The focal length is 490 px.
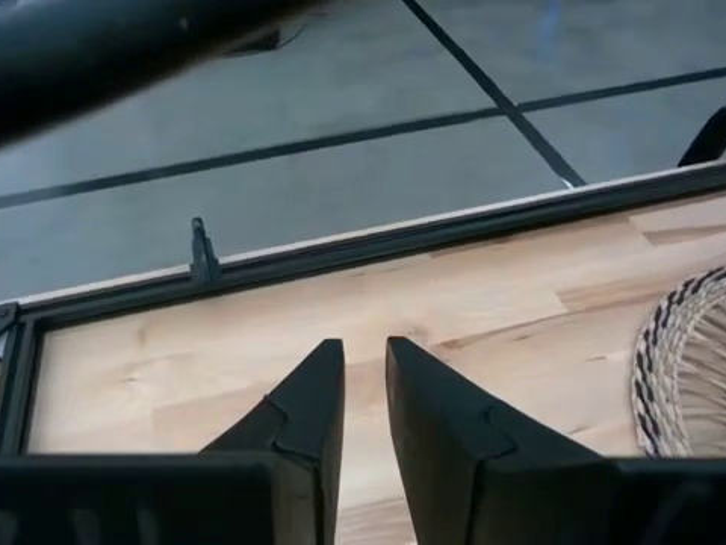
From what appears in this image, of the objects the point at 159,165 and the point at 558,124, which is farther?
the point at 558,124

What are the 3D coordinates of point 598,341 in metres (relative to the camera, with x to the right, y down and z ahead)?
(0.185, 0.055, 0.403)

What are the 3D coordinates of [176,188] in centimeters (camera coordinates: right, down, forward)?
(-73.1, -32.8, 186.1)

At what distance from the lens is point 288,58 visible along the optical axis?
2.555 meters

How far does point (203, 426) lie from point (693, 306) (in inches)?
15.82

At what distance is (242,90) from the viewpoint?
2347 millimetres

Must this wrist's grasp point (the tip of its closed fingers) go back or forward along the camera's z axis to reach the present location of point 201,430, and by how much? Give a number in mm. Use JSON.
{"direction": "forward", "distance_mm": 233}

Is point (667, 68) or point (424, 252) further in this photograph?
point (667, 68)

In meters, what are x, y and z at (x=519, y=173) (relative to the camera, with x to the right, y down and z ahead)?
(0.597, -0.381, 1.938)

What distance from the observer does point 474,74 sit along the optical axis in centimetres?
245.8

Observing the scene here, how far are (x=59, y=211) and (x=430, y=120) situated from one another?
156.5 cm

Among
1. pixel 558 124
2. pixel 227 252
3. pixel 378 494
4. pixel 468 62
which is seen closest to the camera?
pixel 378 494

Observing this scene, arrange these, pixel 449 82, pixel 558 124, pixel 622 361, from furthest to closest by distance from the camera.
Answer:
1. pixel 449 82
2. pixel 558 124
3. pixel 622 361

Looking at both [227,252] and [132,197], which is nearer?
[227,252]

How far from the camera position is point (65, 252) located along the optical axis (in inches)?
64.37

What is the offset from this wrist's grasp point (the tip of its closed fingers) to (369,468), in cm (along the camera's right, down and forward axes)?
(0.3, 11.2, 22.0)

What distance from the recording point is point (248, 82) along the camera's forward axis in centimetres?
239.0

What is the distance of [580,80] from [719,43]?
34.83 inches

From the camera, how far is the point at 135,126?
2.142 meters

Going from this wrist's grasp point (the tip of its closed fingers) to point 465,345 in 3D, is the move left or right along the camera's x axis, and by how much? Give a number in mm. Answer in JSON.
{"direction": "right", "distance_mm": 79}

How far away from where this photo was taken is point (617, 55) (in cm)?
258.9

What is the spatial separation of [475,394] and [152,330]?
375 millimetres

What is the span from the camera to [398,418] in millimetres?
93

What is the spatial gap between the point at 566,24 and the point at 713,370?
2972mm

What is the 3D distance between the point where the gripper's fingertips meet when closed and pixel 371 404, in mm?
263

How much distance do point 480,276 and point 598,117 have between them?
2092 mm

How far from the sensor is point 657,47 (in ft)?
8.653
